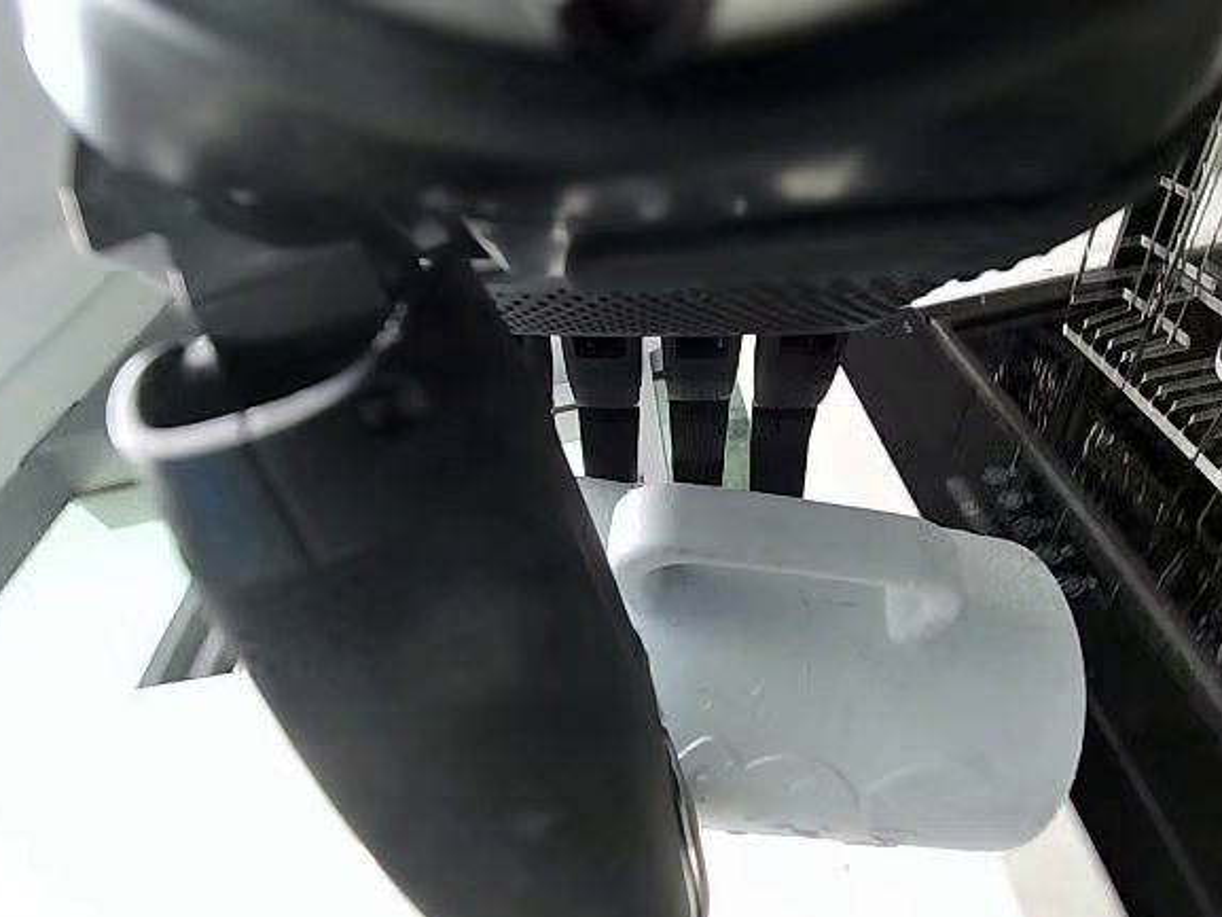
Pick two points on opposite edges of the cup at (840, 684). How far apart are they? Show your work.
Real size ≈ 5.8 cm
Edge pixels: (826, 837), (857, 506)
Size in the image = √((857 − 826)² + (837 − 506)²) = 332 px
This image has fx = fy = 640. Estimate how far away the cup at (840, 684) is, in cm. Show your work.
Depth = focal length × real size ÷ size in the image = 640 × 5.8 ÷ 332 = 11.2 cm
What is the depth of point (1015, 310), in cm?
61.5
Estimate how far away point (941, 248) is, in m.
0.054
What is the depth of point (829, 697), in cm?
10.7
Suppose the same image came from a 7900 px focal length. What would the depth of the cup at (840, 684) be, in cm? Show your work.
Depth = focal length × real size ÷ size in the image = 7900 × 5.8 ÷ 332 = 138.0 cm
